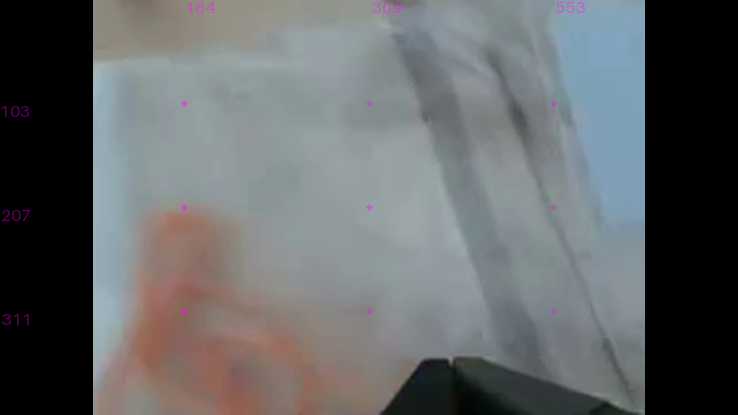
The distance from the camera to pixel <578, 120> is 15.7 cm.
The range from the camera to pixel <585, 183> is 15.3 cm.
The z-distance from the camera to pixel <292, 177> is 16.2 cm.
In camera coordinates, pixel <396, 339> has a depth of 15.0 cm.
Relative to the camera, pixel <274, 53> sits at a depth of 17.1 cm.
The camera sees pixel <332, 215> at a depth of 15.9 cm.
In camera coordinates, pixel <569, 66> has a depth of 16.0 cm.
